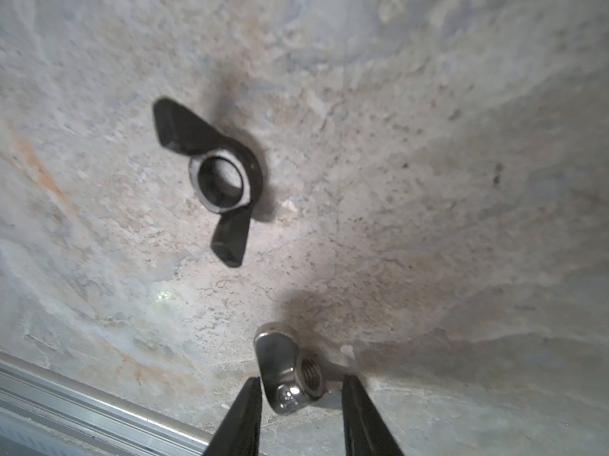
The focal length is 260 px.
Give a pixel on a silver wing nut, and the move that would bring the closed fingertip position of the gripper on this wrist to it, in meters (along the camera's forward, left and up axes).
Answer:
[289,376], offset (-0.005, 0.003, 0.008)

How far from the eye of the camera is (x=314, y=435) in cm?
12.4

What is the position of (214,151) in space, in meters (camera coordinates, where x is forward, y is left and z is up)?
(0.068, 0.023, 0.018)

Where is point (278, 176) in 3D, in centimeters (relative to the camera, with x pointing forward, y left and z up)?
(7.4, 0.8, 1.3)

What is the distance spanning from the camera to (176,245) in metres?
0.093

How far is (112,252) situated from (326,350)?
9.3 centimetres

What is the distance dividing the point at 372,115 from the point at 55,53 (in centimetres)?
8.9

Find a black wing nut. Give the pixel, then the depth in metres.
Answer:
(220, 181), 0.076 metres

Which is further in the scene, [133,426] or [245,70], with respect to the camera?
[133,426]

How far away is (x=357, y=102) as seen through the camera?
0.063m

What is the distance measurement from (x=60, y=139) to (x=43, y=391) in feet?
0.630

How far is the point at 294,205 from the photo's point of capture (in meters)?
0.077

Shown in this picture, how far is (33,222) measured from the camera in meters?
0.105

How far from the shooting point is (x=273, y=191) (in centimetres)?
7.7

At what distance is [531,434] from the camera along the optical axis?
9.2cm

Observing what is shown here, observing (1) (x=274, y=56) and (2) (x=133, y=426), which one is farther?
(2) (x=133, y=426)

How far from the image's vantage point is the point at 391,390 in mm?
99

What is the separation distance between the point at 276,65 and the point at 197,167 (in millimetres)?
32

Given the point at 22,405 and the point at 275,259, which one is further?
the point at 22,405
